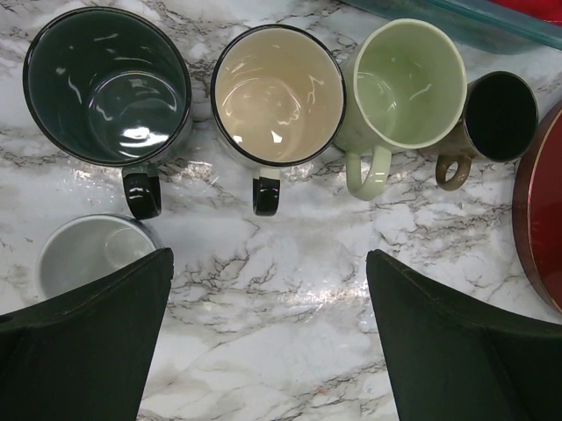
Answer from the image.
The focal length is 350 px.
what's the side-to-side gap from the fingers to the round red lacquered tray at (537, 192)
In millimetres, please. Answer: 278 millimetres right.
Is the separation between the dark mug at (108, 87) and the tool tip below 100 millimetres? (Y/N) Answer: N.
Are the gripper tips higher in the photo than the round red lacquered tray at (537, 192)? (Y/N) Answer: N.
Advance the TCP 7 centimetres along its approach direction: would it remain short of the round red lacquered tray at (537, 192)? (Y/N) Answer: Y.
